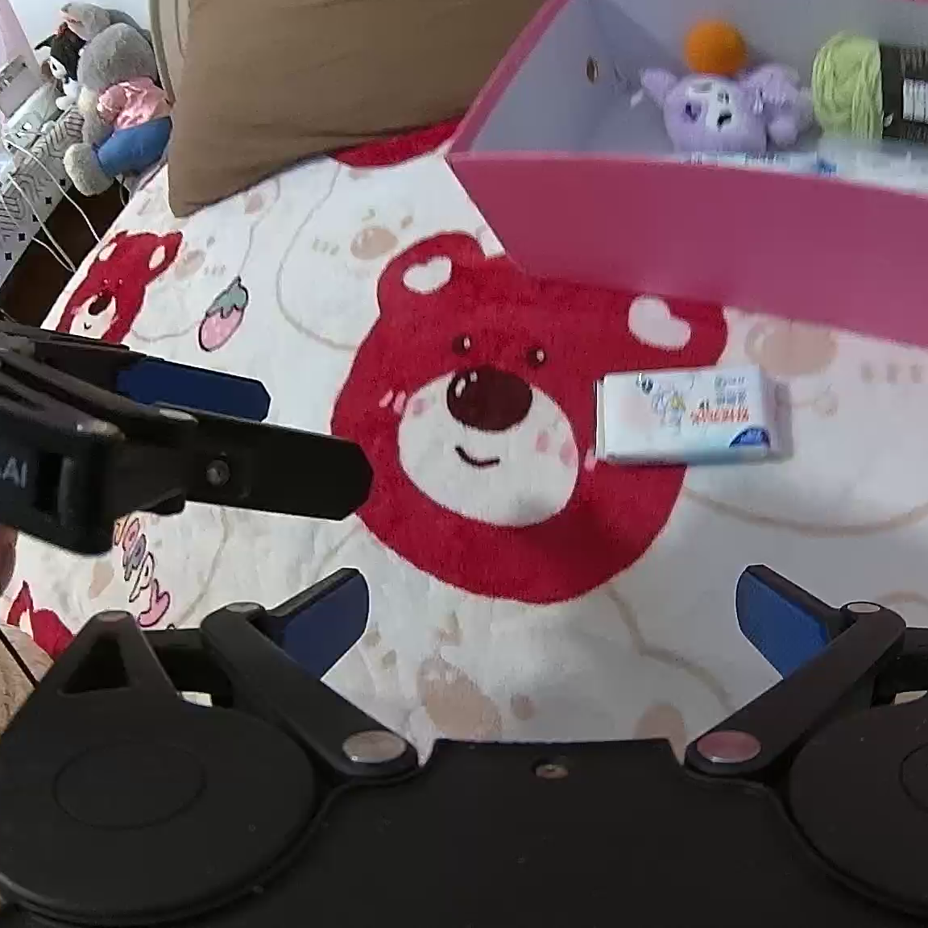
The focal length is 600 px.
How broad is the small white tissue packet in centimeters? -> 4.7
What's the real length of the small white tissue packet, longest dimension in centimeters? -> 9.6
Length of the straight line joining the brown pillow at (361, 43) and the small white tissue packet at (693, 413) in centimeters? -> 43.7
